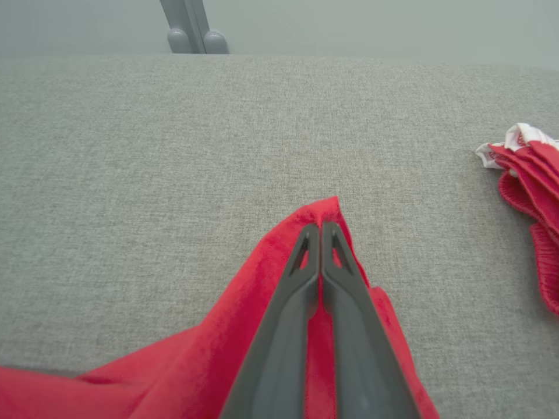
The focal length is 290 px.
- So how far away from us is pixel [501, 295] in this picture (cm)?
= 13.9
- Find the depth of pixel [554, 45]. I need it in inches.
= 19.1
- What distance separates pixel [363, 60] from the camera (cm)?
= 25.9
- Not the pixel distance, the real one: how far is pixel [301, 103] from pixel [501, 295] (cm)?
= 18.2
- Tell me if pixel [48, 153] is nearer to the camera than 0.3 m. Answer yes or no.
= yes
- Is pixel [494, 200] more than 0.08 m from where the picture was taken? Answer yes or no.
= yes
